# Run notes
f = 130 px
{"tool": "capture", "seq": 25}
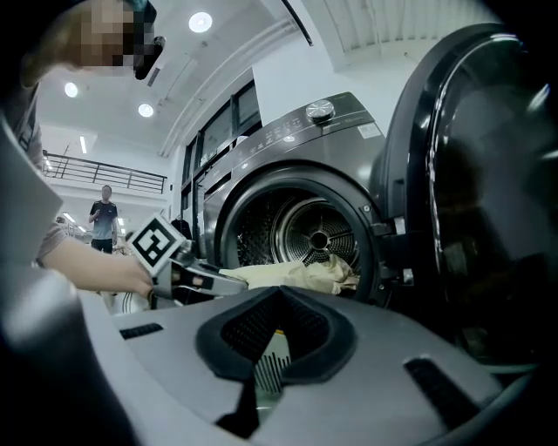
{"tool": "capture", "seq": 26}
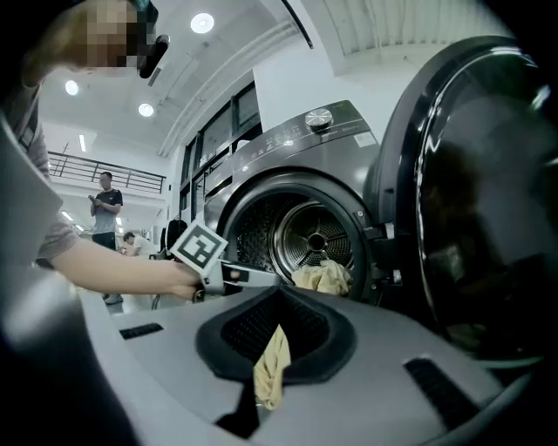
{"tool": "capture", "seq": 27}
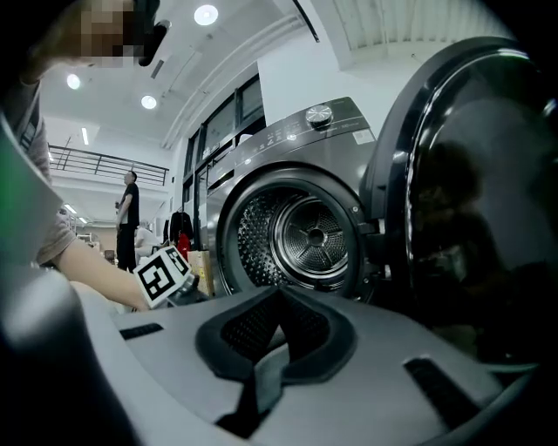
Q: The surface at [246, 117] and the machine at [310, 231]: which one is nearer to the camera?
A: The machine at [310, 231] is in front.
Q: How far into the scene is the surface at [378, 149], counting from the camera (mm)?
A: It's 153 mm away.
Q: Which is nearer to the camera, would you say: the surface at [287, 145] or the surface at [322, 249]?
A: The surface at [287, 145], by the look of it.
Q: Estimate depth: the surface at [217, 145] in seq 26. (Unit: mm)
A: I'd say 2831 mm.
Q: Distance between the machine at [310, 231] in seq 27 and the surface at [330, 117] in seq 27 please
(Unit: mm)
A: Roughly 591 mm.
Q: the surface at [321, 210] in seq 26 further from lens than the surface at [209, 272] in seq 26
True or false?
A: true
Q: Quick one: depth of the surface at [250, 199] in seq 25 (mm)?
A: Roughly 352 mm.
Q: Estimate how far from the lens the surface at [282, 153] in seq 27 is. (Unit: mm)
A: 306 mm, roughly.
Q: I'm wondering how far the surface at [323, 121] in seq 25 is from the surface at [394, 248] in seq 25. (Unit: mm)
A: Around 283 mm, point to point.
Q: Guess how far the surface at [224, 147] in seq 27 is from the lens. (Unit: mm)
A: It's about 2456 mm away.
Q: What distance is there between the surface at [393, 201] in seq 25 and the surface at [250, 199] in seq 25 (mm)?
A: Approximately 315 mm.
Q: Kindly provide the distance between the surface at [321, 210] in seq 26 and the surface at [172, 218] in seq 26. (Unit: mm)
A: The distance is about 4144 mm.
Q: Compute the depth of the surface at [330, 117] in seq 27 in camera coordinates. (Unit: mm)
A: Close to 249 mm.
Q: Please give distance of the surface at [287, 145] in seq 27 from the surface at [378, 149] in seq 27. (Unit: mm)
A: I get 208 mm.
